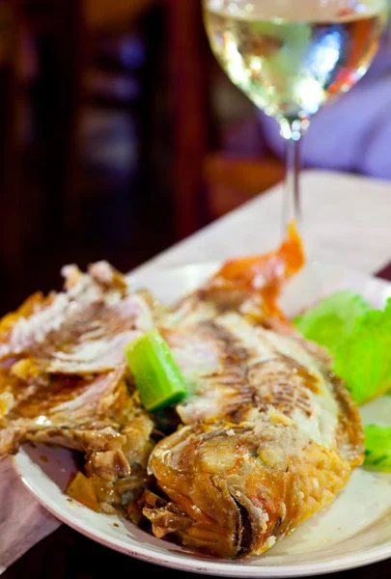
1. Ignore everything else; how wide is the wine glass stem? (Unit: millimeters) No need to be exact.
7mm
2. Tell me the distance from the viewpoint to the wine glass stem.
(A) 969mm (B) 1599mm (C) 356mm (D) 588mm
(D)
